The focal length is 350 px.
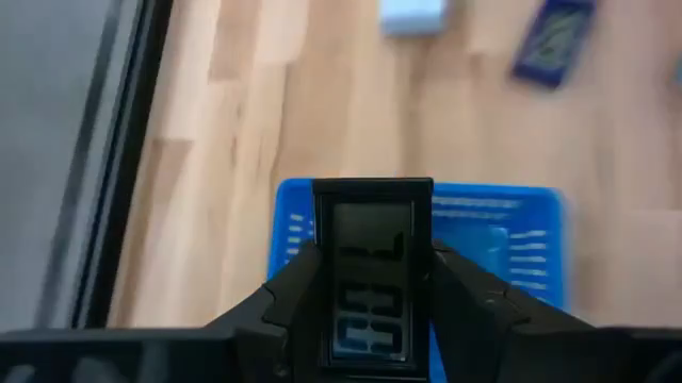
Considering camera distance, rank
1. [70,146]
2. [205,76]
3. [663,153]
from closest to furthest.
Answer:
[663,153] < [205,76] < [70,146]

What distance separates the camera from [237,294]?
0.261 m

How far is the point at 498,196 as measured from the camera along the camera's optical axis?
180 millimetres

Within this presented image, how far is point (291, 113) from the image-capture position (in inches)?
10.99

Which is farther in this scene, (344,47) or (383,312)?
(344,47)

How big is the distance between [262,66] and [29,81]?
0.267 meters

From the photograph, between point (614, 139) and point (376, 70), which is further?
point (376, 70)

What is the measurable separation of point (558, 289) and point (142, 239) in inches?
11.82

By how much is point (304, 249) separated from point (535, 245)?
0.145 metres

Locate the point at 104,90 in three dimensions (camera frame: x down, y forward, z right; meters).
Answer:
(-0.102, 0.335, -0.235)

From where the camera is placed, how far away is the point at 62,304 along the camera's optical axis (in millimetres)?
294

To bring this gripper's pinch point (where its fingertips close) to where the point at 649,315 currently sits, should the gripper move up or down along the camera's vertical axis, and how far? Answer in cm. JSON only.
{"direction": "down", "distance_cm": 5.2}

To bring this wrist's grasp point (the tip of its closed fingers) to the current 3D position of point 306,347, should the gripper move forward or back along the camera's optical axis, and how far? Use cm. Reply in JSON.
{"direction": "back", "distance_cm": 3.9}

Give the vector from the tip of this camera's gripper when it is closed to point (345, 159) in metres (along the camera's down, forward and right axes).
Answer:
(-0.046, 0.151, -0.009)

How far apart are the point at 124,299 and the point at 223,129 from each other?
163mm

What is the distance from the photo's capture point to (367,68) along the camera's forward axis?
0.272 meters

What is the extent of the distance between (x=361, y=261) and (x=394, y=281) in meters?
0.011

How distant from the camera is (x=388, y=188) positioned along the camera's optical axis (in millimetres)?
97

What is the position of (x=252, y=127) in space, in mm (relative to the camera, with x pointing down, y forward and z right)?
(-56, 285, -76)

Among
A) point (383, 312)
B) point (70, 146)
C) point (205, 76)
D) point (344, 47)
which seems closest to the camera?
point (383, 312)

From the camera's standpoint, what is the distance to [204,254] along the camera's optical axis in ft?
0.896

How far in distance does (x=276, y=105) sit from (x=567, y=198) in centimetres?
22.3

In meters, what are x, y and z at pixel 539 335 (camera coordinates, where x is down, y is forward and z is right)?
(0.022, 0.052, 0.030)

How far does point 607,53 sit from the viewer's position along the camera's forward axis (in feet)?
0.762

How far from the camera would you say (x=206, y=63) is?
0.309 meters

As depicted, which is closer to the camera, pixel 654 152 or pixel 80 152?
pixel 654 152

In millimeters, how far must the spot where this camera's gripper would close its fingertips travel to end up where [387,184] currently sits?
25
